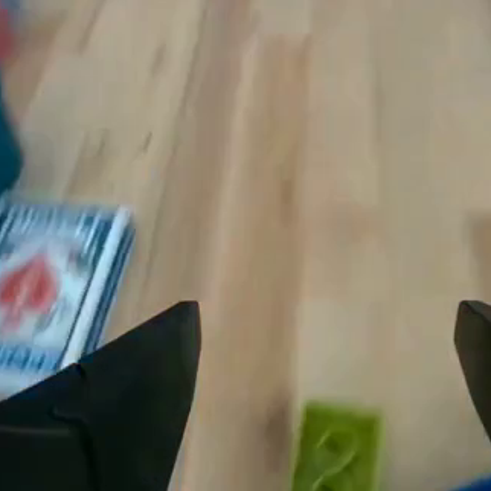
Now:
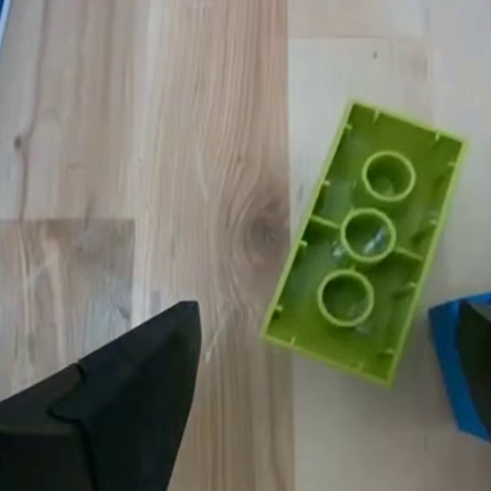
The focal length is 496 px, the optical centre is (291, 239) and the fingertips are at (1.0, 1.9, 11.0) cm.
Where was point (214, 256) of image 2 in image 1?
[244, 438]
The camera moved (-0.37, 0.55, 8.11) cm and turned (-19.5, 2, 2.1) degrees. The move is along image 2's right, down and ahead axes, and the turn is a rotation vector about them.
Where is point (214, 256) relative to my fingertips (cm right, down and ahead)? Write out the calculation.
In image 1: (244, 438)
Lens distortion: small
Corrected for the turn = (244, 438) rotated by (19.5, -2, -2.1) degrees = (234, 262)
Shift in x = 234 - 214 = 20 px
Pixels from centre = 234 - 291 = -57 px
Depth = (focal length × move right - pixels from centre × move ahead) / shift = (496 × (-0.37) - (-57) × 8.11) / 20 = (-183.52 - (-462.27)) / 20 = 278.75 / 20 = 13.9 cm
Right of the camera = (x - centre x) × depth / focal length = (214 - 291) × 13.9 / 496 = -2.2 cm
Down from the camera = (y - centre y) × depth / focal length = (256 - 239) × 13.9 / 496 = 0.5 cm
Offset = (right, down, depth) - fingertips = (-2.2, 0.5, 13.9) - (1.0, 1.9, 11.0) = (-3.2, -1.4, 2.9) cm
Between the fingers? no
